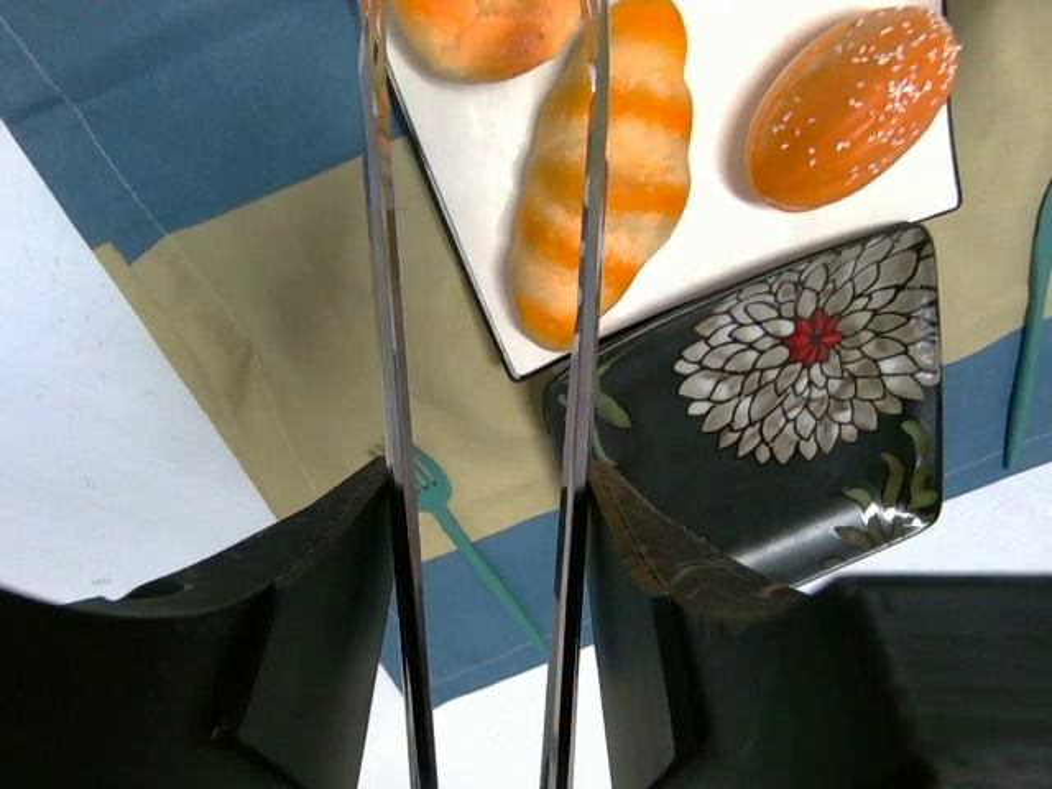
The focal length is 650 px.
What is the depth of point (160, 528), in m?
0.309
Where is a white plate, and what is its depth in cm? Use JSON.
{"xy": [472, 130], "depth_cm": 24.2}
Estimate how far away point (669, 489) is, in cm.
34.0
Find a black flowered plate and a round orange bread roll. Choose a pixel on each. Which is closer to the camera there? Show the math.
Black flowered plate: pixel (773, 411), depth ≈ 33.1 cm
Round orange bread roll: pixel (852, 102), depth ≈ 22.3 cm
Depths: 22.3 < 33.1
Answer: round orange bread roll
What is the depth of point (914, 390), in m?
0.326
